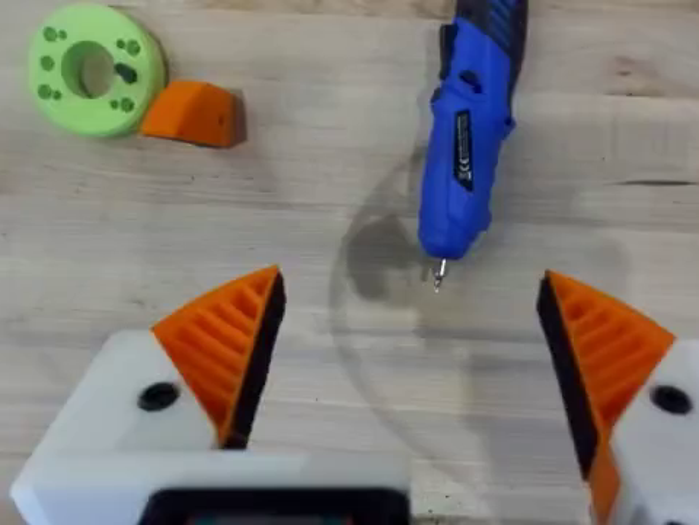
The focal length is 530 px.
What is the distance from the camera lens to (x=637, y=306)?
0.369 m

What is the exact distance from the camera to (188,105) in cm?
32.0

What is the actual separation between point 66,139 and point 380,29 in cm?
24.1

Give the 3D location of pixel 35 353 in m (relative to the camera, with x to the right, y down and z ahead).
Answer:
(-0.240, 0.070, 0.435)

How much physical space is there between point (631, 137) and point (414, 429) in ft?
0.865

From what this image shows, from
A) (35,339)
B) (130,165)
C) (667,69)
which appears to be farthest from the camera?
(35,339)

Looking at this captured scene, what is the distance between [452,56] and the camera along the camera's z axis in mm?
332

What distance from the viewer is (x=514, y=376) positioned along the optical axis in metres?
0.387

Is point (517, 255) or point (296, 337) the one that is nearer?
point (517, 255)

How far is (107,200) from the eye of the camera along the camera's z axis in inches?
16.13

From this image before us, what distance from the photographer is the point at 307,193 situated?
1.276 ft

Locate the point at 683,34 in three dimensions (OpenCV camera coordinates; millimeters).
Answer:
(226, -155, 339)

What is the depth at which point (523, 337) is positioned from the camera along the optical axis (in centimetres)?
38.2

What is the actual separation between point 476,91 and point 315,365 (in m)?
0.227

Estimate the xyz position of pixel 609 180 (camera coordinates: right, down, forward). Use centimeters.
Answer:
(18.3, -5.8, 35.9)

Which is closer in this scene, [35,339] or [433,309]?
[433,309]

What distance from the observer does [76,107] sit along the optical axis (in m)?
0.381

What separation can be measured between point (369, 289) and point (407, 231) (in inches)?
2.02

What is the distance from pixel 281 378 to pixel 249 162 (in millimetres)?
162

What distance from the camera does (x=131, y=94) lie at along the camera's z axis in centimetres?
37.4

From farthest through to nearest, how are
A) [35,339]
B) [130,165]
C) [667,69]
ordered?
[35,339], [130,165], [667,69]

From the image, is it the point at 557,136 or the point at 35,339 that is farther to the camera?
the point at 35,339

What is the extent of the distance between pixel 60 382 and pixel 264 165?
234 mm
